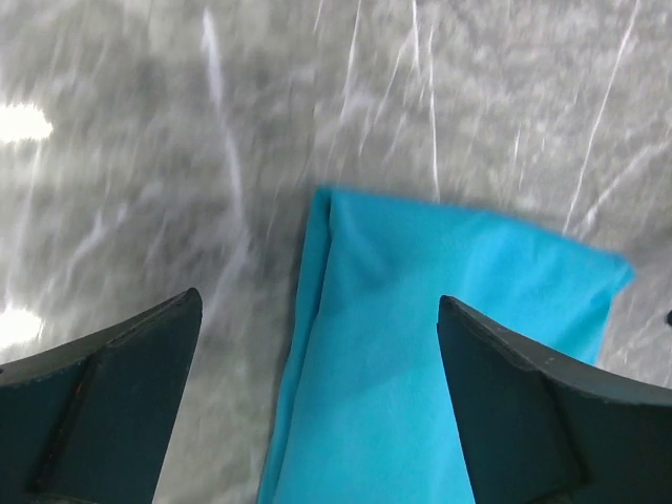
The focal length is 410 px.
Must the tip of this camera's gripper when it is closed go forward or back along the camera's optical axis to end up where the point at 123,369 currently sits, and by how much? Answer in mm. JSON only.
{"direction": "back", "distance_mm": 53}

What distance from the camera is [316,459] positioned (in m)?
0.193

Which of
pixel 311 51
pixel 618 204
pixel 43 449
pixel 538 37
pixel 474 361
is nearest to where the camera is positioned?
pixel 43 449

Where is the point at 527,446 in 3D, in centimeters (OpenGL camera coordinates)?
(3.8, -3.7, -7.9)

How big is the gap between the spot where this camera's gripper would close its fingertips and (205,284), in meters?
0.059

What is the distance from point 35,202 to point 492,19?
228 millimetres

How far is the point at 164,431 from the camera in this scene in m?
0.120

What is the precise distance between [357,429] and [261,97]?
156 millimetres

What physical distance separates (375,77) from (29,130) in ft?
0.457

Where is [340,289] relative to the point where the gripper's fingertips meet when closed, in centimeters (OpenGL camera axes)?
(0.9, 0.3, -2.9)

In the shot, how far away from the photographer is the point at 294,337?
0.193 m

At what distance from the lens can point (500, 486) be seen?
93mm

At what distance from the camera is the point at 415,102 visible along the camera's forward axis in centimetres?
20.5

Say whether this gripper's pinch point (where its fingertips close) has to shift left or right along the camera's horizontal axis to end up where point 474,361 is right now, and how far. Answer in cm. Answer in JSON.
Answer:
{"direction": "right", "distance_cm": 4.3}

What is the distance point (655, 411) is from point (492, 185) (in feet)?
0.708

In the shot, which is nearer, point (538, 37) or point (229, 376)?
point (229, 376)

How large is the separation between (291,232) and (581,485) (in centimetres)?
14.7

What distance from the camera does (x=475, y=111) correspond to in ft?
0.740

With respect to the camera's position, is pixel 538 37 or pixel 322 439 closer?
pixel 322 439

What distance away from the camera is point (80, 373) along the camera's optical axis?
3.18 inches

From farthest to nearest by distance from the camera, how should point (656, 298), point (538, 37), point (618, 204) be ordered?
point (656, 298)
point (618, 204)
point (538, 37)

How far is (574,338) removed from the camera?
26.9cm

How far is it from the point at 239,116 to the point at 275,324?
9.7 cm

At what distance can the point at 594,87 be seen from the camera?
0.880ft

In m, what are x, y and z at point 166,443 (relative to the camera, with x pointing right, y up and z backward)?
(-0.050, -0.056, -0.121)

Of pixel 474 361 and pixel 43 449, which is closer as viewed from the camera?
pixel 43 449

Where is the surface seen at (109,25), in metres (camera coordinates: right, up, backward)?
(-0.077, 0.078, -0.139)
